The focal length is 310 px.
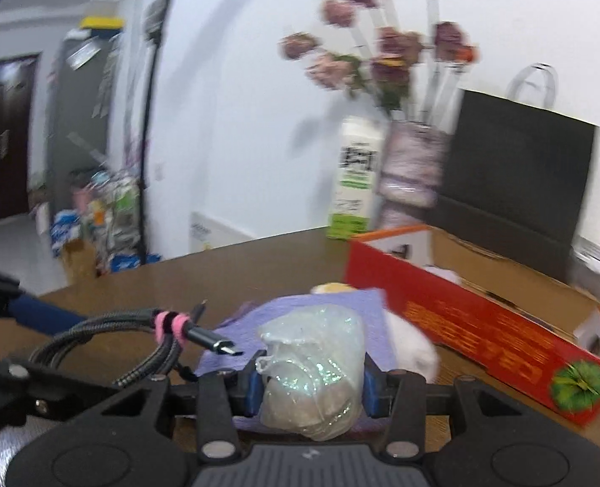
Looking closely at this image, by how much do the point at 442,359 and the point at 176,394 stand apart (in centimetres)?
26.0

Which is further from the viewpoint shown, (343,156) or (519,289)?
(343,156)

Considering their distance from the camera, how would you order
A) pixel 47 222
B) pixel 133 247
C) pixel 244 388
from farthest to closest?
pixel 47 222 > pixel 133 247 > pixel 244 388

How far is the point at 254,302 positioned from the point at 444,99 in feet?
1.811

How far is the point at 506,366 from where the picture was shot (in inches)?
9.01

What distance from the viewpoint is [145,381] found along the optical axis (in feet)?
0.257

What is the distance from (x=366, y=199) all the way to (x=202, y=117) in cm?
88.8

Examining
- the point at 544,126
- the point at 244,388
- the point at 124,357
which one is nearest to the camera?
the point at 244,388

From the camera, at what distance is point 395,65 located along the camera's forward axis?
1.348 feet

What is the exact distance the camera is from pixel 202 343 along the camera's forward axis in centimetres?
13.1

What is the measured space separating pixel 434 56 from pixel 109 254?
65.61 inches

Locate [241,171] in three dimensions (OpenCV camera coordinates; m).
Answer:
(-0.194, -0.242, 1.013)

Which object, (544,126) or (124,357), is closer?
(124,357)

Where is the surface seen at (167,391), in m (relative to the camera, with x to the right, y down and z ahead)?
(-0.039, 0.042, 0.078)

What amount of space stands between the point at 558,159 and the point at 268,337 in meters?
0.489

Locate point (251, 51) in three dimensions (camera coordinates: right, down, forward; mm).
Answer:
(-166, -656, 909)

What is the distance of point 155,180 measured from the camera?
4.902 ft

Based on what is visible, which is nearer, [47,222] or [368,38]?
[368,38]

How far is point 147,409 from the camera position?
0.064 meters

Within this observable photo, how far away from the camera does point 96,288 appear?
30.4 centimetres

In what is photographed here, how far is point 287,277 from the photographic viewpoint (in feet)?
1.310

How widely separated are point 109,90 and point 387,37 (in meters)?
2.586

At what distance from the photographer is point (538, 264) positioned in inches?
14.95
